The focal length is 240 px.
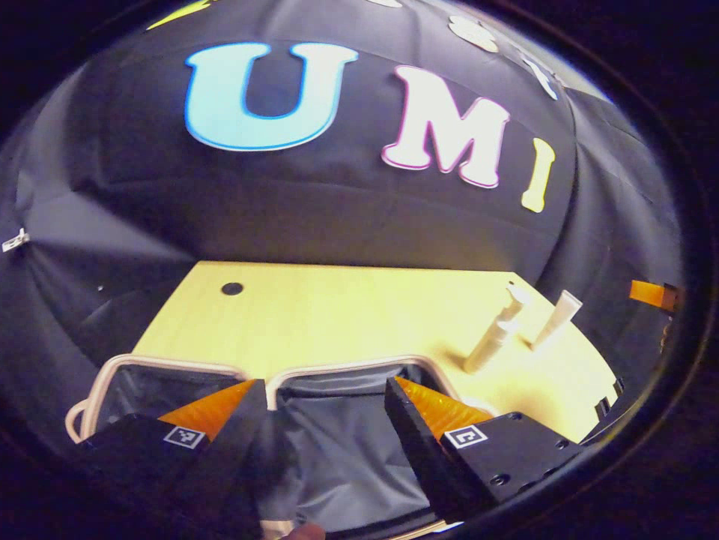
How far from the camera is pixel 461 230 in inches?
23.55

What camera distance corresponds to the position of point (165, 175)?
0.335m

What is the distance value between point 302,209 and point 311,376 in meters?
0.349

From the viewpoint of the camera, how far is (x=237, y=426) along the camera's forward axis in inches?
3.01

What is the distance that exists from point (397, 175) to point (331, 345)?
0.392 meters

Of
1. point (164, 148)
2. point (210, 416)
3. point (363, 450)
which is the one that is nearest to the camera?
point (210, 416)

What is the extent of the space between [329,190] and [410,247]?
0.257m

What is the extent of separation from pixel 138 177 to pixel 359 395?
2.054 ft

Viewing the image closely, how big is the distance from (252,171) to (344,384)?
1.451 ft

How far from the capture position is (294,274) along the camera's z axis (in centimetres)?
53.4

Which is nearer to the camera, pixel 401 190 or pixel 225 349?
pixel 225 349

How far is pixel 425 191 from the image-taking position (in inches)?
19.76

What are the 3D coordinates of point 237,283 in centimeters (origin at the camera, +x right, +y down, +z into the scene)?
(-25.8, 3.1, 47.0)

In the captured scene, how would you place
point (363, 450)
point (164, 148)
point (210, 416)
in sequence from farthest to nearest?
point (164, 148) > point (363, 450) > point (210, 416)

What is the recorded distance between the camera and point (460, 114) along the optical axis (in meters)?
0.395

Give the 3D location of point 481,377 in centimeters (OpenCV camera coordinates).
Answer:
(23.1, 21.9, 36.4)

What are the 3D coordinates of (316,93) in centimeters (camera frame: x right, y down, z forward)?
(-6.4, -36.5, 32.2)

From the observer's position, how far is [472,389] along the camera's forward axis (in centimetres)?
33.8

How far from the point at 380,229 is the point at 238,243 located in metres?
0.314

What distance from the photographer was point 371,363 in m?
0.330

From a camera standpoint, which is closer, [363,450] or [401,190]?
[363,450]

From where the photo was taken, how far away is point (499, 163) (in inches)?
19.17

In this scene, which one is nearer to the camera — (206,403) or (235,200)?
(206,403)
